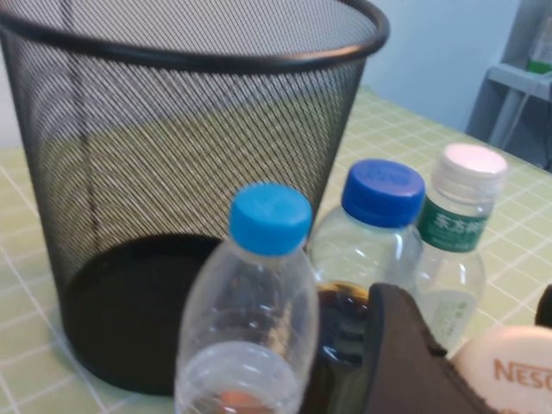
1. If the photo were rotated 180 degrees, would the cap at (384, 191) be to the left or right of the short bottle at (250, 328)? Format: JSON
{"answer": "left"}
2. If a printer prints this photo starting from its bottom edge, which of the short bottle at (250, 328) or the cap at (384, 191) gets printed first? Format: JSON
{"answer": "the short bottle"}
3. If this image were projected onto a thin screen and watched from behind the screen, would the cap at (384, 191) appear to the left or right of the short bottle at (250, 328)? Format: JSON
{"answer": "left"}
